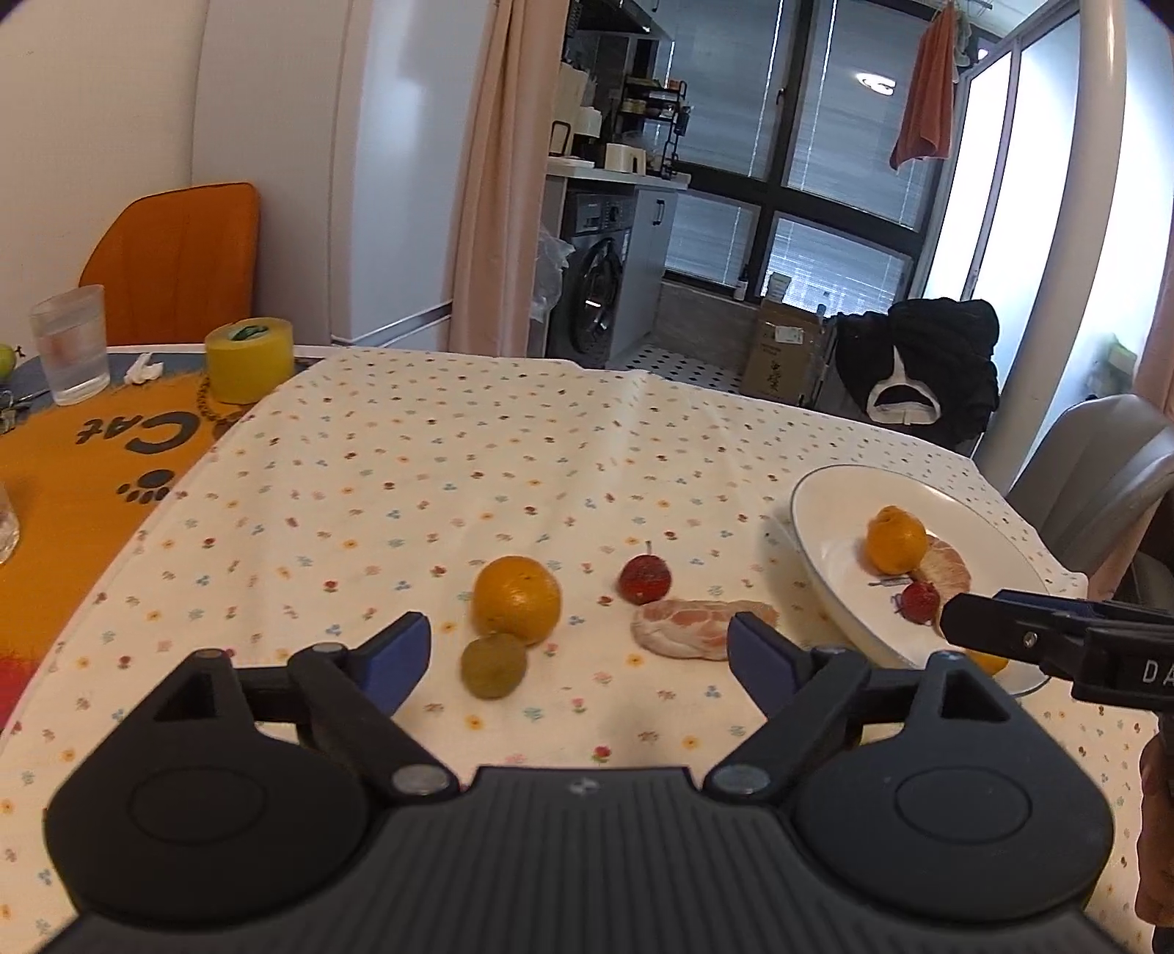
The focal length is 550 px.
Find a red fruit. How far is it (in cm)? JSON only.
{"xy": [646, 577], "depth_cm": 26.8}
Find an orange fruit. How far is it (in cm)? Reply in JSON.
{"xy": [515, 591], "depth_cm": 22.8}
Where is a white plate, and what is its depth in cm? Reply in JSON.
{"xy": [833, 501], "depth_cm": 33.8}
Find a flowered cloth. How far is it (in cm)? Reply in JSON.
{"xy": [360, 501], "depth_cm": 30.5}
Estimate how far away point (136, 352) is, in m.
0.44
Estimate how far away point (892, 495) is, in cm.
35.3
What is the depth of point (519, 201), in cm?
110.6
